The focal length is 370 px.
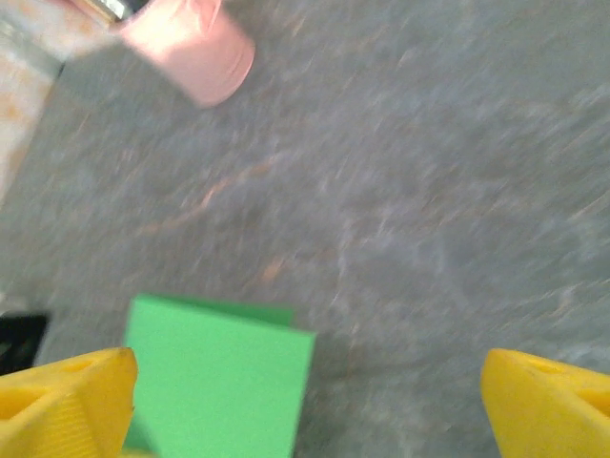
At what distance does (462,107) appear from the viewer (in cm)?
27.0

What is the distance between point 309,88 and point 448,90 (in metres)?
0.130

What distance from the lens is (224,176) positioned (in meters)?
0.364

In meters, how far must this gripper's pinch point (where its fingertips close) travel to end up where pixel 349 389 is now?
0.164

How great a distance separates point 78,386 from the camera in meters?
0.072

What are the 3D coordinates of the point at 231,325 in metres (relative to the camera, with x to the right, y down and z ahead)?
(-0.040, 0.051, 0.191)

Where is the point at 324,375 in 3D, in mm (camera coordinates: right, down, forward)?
(10, 100, 249)

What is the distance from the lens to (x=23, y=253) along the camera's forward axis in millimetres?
502

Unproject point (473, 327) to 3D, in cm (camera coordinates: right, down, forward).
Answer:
(9.7, 6.0, 21.8)

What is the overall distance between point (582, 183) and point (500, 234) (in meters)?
0.053

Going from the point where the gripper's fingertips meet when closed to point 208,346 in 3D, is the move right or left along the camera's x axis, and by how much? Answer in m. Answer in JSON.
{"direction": "left", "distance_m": 0.052}

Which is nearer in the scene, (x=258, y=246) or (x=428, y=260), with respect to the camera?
(x=428, y=260)

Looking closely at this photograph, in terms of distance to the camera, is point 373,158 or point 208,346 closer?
point 208,346

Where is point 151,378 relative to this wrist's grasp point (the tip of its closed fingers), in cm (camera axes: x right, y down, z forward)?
(-8.2, 4.4, 9.9)

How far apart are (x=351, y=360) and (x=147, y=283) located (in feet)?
0.730

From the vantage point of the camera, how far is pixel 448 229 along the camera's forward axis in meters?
0.244

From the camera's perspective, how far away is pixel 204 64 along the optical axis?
1.223ft

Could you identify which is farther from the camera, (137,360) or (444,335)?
(444,335)

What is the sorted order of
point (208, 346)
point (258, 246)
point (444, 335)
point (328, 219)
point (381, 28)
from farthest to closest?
point (381, 28) > point (258, 246) > point (328, 219) > point (444, 335) > point (208, 346)

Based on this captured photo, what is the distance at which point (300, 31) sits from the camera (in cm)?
38.7

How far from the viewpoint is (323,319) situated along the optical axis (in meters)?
0.264

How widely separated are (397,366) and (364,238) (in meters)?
0.090

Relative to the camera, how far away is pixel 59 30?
65.0 cm

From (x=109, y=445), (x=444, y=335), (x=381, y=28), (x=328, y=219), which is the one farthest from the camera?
(x=381, y=28)

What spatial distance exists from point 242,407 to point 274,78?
1.017ft

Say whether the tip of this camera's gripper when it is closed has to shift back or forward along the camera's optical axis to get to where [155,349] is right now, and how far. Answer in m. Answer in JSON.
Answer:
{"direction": "forward", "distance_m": 0.099}

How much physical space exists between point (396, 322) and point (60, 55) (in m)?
0.811
